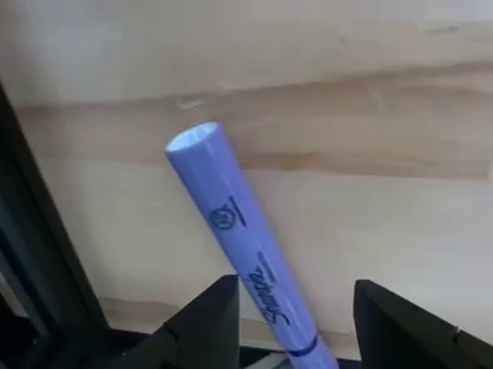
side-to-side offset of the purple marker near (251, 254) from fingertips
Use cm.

left 1.4 cm

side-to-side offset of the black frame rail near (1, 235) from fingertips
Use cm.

left 10.8 cm

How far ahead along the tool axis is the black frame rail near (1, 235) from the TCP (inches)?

1.6 in

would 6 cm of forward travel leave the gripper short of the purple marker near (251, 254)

no

